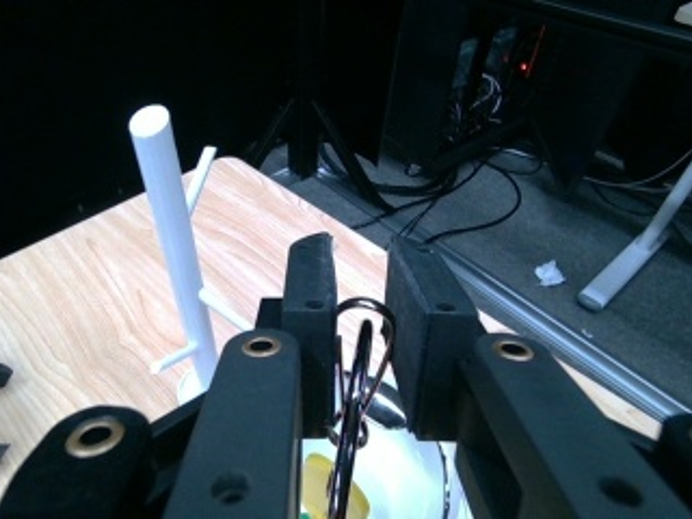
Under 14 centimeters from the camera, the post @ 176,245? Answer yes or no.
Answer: No.
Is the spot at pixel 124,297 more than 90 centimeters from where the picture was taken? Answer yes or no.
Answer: No.
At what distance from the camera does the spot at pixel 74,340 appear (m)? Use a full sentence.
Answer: The spot at pixel 74,340 lies at roughly 0.437 meters from the camera.
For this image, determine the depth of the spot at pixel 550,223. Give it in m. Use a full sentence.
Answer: The range from the camera to the spot at pixel 550,223 is 1.620 meters.
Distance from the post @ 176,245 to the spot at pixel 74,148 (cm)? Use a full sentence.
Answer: The segment joining the spot at pixel 74,148 and the post @ 176,245 has a length of 108.1 centimeters.
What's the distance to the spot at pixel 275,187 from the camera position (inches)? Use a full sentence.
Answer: Relative to the camera, the spot at pixel 275,187 sits at a depth of 24.6 inches.
